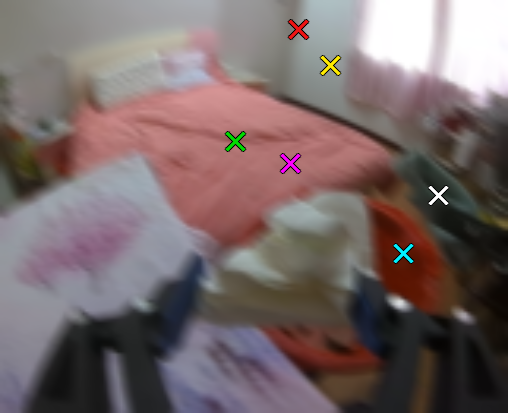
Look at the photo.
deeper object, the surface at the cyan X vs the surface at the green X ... surface at the green X
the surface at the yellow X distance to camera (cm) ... 230.7
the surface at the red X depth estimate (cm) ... 238.1
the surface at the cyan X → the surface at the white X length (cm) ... 19.9
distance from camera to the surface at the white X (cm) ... 14.1
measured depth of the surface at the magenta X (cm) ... 90.4
